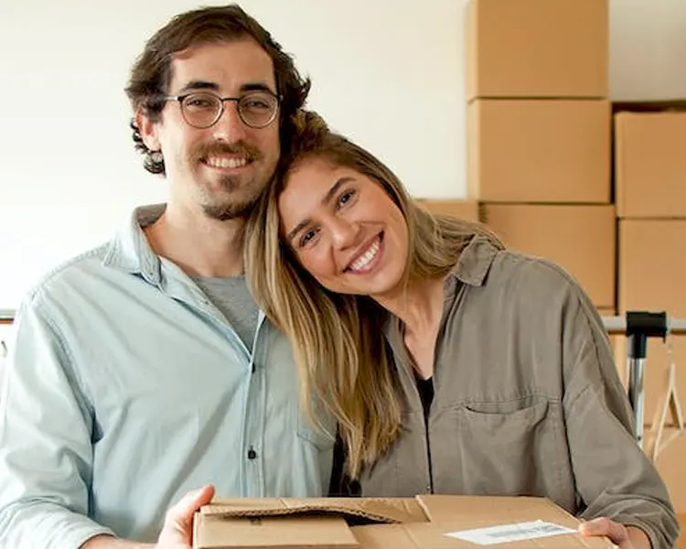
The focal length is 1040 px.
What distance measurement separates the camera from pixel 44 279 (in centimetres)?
163

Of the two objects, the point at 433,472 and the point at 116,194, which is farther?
the point at 116,194

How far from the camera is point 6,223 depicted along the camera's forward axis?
12.9 ft

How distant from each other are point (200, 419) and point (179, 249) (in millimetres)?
298

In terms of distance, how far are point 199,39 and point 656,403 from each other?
2361 mm

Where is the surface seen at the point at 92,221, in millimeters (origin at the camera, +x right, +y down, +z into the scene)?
(-950, -200, 3949)

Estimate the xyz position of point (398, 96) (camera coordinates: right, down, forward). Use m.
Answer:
(0.21, -0.69, 4.02)

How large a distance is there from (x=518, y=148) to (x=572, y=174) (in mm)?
211

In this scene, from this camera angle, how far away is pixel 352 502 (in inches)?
47.3

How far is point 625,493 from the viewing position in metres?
1.47

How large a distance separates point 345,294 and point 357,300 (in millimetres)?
31

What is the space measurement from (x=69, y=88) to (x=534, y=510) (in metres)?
3.15

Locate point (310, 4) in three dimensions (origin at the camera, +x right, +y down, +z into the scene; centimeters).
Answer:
(-12, -104, 399)

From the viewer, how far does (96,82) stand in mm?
3959

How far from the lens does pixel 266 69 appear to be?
171cm

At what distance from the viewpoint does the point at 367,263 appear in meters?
1.63

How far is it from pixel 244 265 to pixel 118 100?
244 cm

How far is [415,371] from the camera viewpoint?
1.66 meters

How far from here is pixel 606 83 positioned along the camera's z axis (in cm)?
363

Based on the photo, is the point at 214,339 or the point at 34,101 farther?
the point at 34,101

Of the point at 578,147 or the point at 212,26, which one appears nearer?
the point at 212,26
